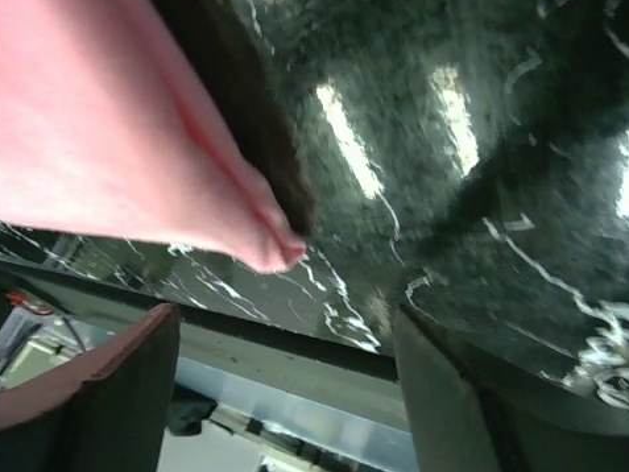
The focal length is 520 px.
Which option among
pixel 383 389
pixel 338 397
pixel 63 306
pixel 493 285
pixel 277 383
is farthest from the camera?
pixel 63 306

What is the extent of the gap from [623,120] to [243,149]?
0.081m

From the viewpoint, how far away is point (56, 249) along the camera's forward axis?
31.2cm

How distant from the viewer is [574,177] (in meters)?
0.094

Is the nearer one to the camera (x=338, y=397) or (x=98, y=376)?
(x=98, y=376)

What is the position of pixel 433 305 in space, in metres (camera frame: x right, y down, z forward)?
(0.038, 0.022, 0.167)

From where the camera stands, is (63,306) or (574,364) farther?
(63,306)

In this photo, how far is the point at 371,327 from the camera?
0.212 metres

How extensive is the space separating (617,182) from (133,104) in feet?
0.285

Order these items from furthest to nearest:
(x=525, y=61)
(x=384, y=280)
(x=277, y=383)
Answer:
(x=277, y=383)
(x=384, y=280)
(x=525, y=61)

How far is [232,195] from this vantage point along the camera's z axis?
122mm

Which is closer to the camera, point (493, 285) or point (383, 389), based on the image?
point (493, 285)

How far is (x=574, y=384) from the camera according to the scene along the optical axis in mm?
180

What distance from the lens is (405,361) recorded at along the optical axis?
0.137 m

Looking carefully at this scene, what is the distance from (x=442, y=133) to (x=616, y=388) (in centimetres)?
12.5

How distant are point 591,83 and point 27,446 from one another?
3.58 inches

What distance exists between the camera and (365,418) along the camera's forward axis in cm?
38.7

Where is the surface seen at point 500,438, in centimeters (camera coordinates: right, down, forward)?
(2.7, 2.9, 7.5)

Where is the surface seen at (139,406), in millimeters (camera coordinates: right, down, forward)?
(-37, 36, 106)

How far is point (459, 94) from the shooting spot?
3.43 inches

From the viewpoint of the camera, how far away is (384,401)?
0.317 m

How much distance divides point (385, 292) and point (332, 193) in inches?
2.17

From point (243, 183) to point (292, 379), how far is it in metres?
0.268
